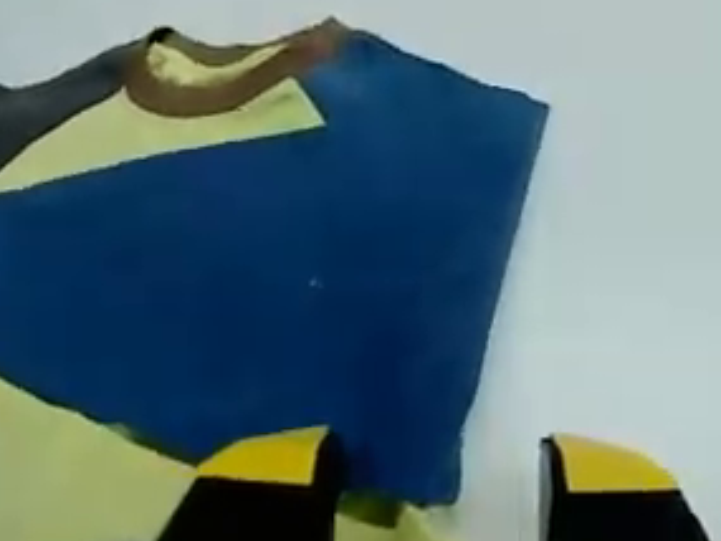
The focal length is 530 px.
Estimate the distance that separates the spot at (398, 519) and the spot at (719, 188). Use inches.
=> 6.1
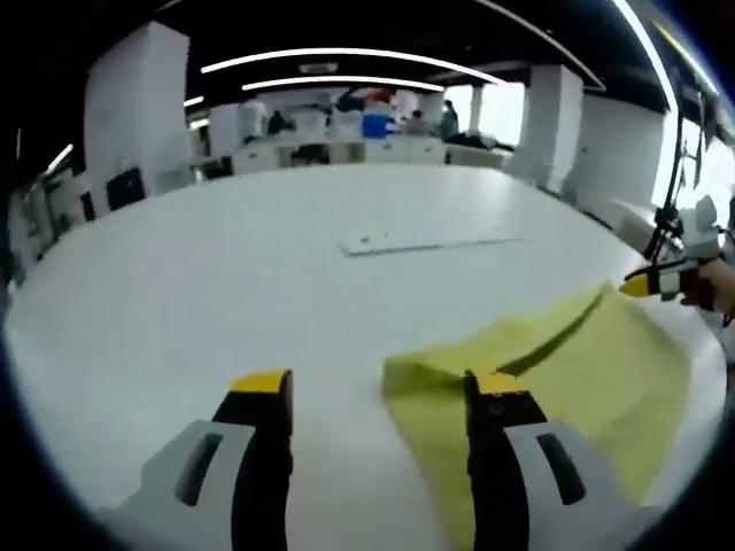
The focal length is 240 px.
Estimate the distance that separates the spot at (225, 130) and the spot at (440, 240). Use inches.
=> 83.9
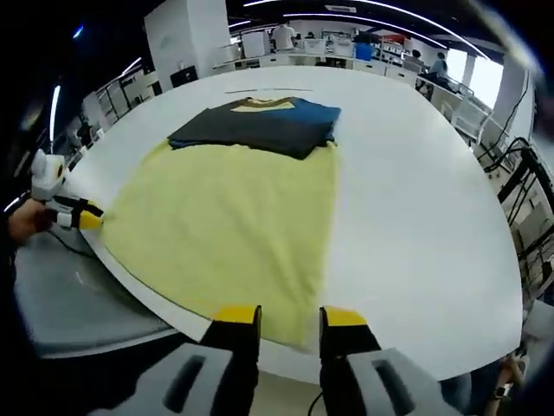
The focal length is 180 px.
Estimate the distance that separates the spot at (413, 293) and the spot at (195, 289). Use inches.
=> 7.4
